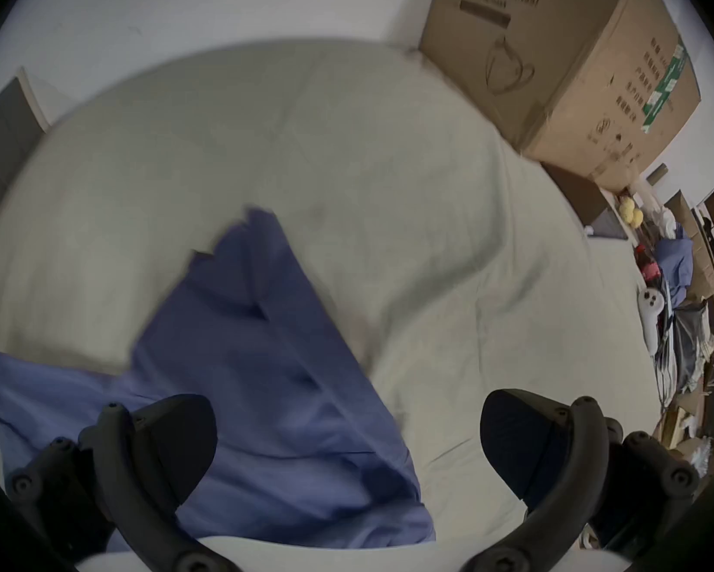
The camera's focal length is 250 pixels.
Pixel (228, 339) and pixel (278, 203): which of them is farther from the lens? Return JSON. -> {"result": "pixel (278, 203)"}
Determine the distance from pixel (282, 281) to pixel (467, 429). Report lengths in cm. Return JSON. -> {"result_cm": 17.2}
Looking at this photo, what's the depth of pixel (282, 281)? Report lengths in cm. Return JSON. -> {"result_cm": 16.3}
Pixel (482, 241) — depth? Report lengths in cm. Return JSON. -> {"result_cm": 21.7}
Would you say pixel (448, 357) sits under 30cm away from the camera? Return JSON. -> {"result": true}
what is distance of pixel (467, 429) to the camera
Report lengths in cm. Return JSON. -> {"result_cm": 15.3}
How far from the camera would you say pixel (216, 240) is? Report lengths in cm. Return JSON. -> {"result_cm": 17.2}
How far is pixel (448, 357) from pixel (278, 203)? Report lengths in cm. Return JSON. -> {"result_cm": 18.3}
